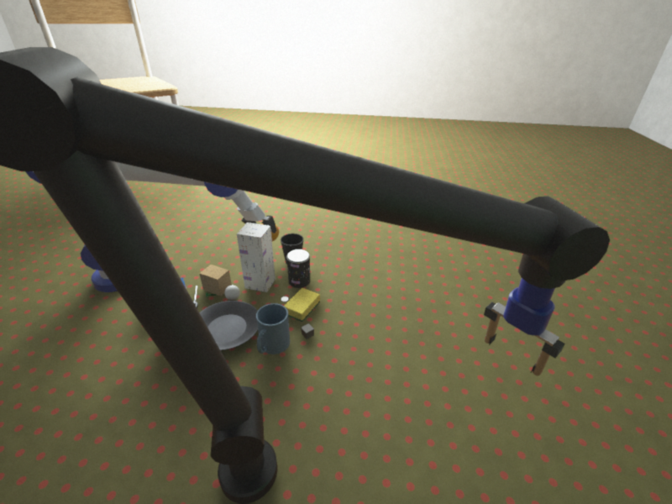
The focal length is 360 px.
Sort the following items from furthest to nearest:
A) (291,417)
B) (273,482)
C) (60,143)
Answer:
(291,417) → (273,482) → (60,143)

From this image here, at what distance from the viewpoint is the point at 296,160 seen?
359 millimetres

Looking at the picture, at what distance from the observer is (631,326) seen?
3.556ft

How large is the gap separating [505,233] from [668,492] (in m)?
0.706

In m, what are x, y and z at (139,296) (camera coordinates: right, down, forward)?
(-0.221, 0.050, 0.406)

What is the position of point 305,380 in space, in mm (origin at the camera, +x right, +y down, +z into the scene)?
(-76, 322, 903)

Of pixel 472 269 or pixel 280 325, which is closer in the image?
pixel 280 325

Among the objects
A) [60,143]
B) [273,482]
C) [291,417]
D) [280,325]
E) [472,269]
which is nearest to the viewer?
[60,143]

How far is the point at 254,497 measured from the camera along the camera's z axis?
2.189 ft

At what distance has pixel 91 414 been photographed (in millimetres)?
818

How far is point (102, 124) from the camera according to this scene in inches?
12.06

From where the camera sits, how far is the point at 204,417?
81.8 cm

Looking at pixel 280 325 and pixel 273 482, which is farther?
pixel 280 325

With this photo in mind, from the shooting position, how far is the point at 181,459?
74.1 cm

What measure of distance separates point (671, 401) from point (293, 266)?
1034 mm

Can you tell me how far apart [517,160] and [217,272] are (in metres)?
2.011

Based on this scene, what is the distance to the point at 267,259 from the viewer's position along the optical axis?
1.142 m

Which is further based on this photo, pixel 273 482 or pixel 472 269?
pixel 472 269

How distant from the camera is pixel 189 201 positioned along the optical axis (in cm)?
172.8

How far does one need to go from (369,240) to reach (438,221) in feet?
3.408

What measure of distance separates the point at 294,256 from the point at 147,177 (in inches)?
18.94

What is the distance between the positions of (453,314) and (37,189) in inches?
80.31

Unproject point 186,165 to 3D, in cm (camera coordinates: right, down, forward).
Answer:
(-14.0, -8.1, 33.7)
